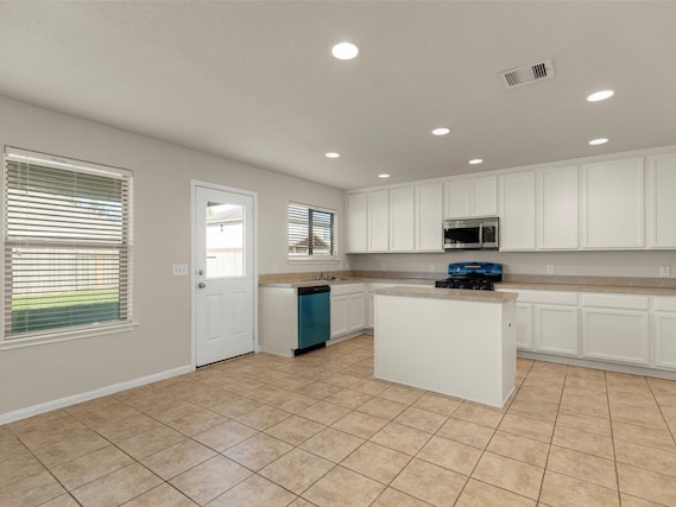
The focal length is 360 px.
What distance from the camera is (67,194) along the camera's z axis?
3127 mm

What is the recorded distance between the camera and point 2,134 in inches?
109

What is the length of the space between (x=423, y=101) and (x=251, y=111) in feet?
4.57

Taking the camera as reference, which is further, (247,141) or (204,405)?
(247,141)

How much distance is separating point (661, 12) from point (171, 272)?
4.19 m

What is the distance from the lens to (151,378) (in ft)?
12.0

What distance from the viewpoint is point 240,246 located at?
15.2 feet

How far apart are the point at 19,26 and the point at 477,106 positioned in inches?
116

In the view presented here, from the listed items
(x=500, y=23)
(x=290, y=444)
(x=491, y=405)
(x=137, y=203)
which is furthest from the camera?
(x=137, y=203)

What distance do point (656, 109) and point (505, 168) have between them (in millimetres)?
1917

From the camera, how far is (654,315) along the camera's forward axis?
146 inches

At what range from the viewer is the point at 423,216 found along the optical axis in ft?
18.4

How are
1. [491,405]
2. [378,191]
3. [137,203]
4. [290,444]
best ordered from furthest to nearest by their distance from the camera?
[378,191]
[137,203]
[491,405]
[290,444]

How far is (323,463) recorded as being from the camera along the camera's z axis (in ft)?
7.23

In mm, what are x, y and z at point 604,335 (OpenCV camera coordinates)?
(2928, 901, 3947)

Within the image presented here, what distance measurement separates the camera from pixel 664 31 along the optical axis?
6.30 feet

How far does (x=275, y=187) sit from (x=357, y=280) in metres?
1.96

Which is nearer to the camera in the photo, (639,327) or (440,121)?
(440,121)

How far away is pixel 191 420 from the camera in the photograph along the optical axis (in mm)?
2805

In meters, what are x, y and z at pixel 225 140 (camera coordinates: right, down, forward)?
(-1.16, -1.17, 3.75)

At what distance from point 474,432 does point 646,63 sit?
8.70 feet

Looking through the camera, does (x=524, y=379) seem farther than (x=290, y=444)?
Yes

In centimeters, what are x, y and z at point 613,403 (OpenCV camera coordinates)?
(236, 128, 308)
